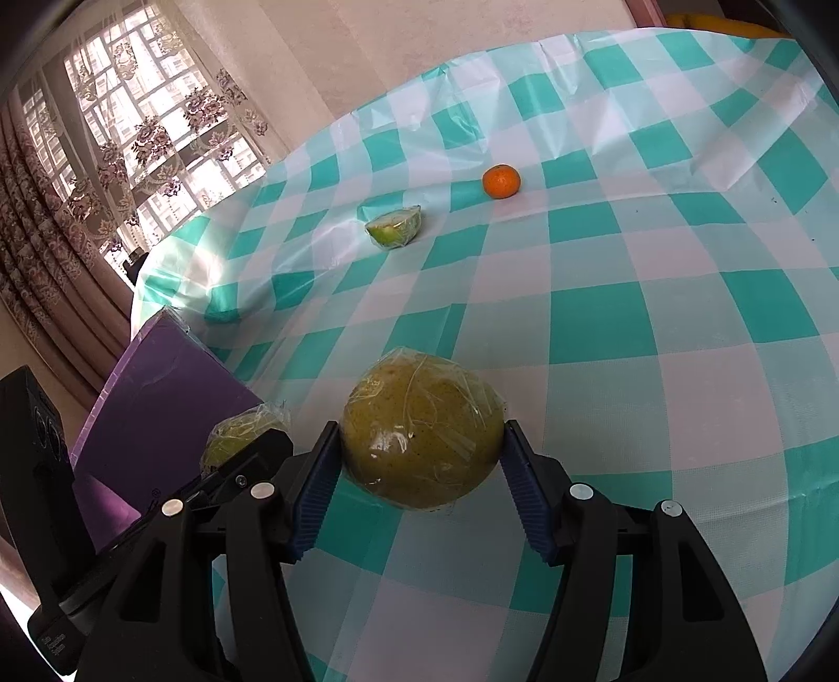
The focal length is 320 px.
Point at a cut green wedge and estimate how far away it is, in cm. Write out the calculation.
Pixel: (394, 225)
Endpoints: (370, 236), (422, 222)
Span in the image = √((422 - 370)² + (236 - 222)²) = 54 px
Actual span ≈ 5.6 cm
Depth = focal length × actual span / span in the image = 320 × 5.6 / 54 = 33.2 cm
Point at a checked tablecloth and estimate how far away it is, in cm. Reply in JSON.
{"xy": [654, 315], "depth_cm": 13.6}
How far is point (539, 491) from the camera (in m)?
0.075
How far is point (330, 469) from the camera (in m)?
0.098
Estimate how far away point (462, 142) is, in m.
0.348
